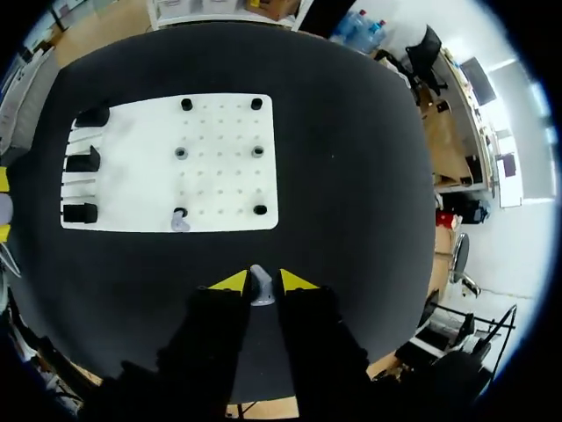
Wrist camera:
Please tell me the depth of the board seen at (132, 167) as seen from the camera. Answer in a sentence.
In camera coordinates, the board seen at (132, 167) has a depth of 0.159 m.
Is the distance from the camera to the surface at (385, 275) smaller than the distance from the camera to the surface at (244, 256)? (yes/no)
no
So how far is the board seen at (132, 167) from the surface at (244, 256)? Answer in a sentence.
The segment joining the board seen at (132, 167) and the surface at (244, 256) has a length of 0.160 m.
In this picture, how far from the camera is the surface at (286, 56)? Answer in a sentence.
The surface at (286, 56) lies at roughly 0.216 m from the camera.
